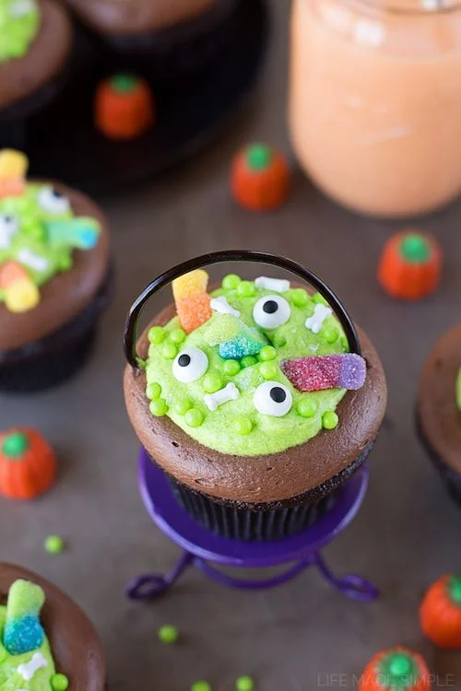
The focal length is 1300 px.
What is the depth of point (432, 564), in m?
0.404
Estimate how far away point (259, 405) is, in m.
0.329
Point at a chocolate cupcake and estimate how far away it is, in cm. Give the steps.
Pixel: (252, 395)
Endpoints: (199, 260), (301, 528)
Size in pixels = √((301 - 199)² + (528 - 260)²) = 287 px
Physical size ≈ 7.5 cm
Distance = focal length · physical size / size in pixels = 1300 · 7.5 / 287 = 34.0 cm
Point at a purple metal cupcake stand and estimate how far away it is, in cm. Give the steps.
Pixel: (244, 552)
Endpoints: (154, 522), (377, 591)
Size in pixels = √((377 - 154)² + (591 - 522)²) = 233 px
Physical size ≈ 6.8 cm
Distance = focal length · physical size / size in pixels = 1300 · 6.8 / 233 = 37.9 cm
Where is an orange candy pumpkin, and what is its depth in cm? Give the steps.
Pixel: (410, 265)
Endpoints: (401, 298), (419, 233)
Size in pixels = √((419 - 401)² + (298 - 233)²) = 67 px
Physical size ≈ 2.4 cm
Distance = focal length · physical size / size in pixels = 1300 · 2.4 / 67 = 46.6 cm
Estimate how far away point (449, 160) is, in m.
0.460
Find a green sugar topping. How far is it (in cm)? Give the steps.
Pixel: (245, 369)
Endpoints: (146, 393), (347, 344)
Size in pixels = √((347 - 146)² + (393 - 344)²) = 207 px
Physical size ≈ 5.4 cm
Distance = focal length · physical size / size in pixels = 1300 · 5.4 / 207 = 33.9 cm
